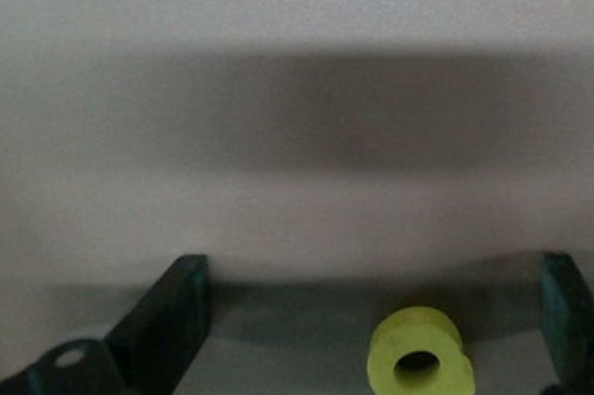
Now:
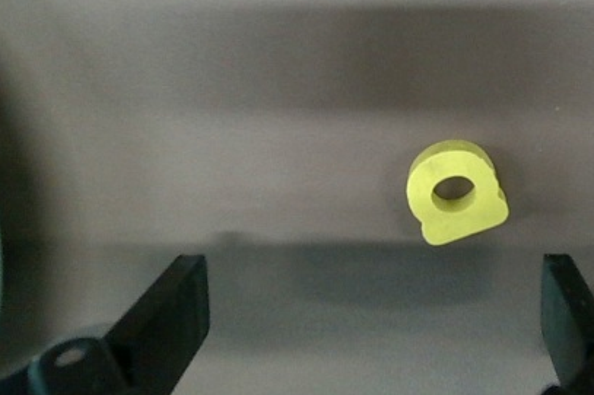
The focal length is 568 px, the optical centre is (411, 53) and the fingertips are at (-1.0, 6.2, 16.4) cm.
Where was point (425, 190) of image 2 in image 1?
[387, 366]
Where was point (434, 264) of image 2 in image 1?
out of view
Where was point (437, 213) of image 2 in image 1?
[398, 391]
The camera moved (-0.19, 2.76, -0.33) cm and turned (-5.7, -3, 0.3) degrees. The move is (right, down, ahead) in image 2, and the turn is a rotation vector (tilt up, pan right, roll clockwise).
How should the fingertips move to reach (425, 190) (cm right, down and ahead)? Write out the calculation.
Match in image 1: (387, 366)
Lens distortion: small
With the camera's turn undone = (387, 366) rotated by (5.7, 3, -0.3) degrees = (419, 296)
Disparity in y = 296 - 190 = 106 px
Pixels from centre = 296 - 53 = 243 px
Depth = (focal length * move down - pixels from centre * move ahead) / disparity = (568 * 2.76 - 243 * (-0.33)) / 106 = (1567.68 - (-80.19)) / 106 = 1647.87 / 106 = 15.5 cm
Right of the camera = (x - centre x) * depth / focal length = (425 - 411) * 15.5 / 568 = 0.4 cm
Down from the camera = (y - centre y) * depth / focal length = (190 - 53) * 15.5 / 568 = 3.7 cm
From the fingertips = (right, down, depth) - fingertips = (0.4, 3.7, 15.5) - (-1.0, 6.2, 16.4) = (1.4, -2.5, -0.9) cm
Between the fingers? no
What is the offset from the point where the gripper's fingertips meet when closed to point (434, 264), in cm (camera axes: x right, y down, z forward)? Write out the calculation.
Match in image 1: out of view, so can't triangulate
Estimated depth ≈ 16.3 cm
Right of the camera = (x - centre x) * depth / focal length = (434 - 411) * 16.3 / 568 = 0.7 cm
Down from the camera = (y - centre y) * depth / focal length = (264 - 53) * 16.3 / 568 = 6.1 cm
From the fingertips = (right, down, depth) - fingertips = (0.7, 6.1, 16.3) - (-1.0, 6.2, 16.4) = (1.7, -0.1, -0.1) cm
Between the fingers? yes
